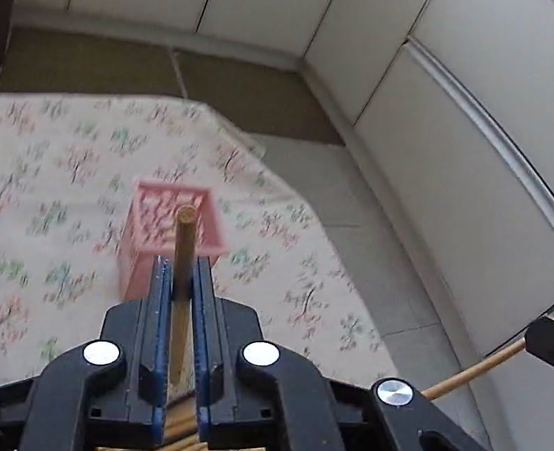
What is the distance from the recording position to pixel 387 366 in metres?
0.486

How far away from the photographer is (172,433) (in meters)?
0.329

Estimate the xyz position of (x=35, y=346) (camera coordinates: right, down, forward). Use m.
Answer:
(-0.202, 0.112, 0.320)

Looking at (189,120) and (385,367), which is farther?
(189,120)

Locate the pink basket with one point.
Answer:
(175, 239)

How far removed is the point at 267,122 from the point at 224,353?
1.173 meters

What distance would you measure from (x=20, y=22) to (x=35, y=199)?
93.3 centimetres

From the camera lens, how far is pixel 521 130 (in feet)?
2.520

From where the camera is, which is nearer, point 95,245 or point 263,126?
point 95,245

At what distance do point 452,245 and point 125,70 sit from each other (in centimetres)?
96.5

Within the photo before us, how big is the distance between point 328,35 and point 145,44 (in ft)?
1.979

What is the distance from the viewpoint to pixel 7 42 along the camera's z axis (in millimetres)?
865

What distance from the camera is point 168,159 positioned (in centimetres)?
53.9

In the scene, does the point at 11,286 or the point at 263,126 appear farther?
the point at 263,126

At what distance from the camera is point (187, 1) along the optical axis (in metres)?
1.134

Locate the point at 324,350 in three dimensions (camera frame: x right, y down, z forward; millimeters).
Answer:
(57, 139, 464)

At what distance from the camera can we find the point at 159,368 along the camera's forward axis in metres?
0.080

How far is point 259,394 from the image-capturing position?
0.083 metres
